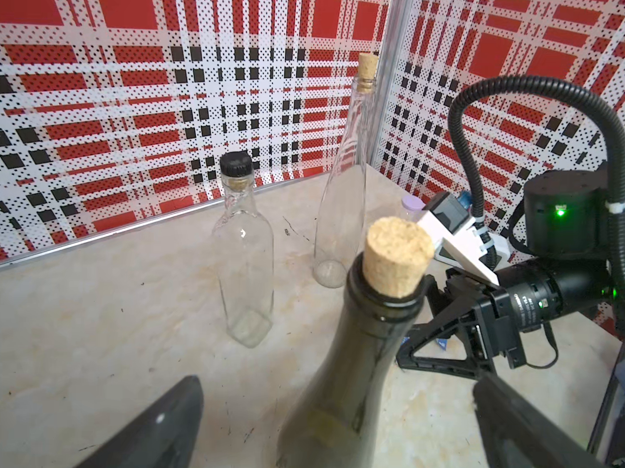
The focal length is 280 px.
the cork at [390, 257] left/right from fingers ... right 1.6 cm
fingertips to the cork at [390, 257] along approach axis ... 1.4 cm
vertical TCP jog to the cork at [390, 257] in wrist frame ... up 4.1 cm
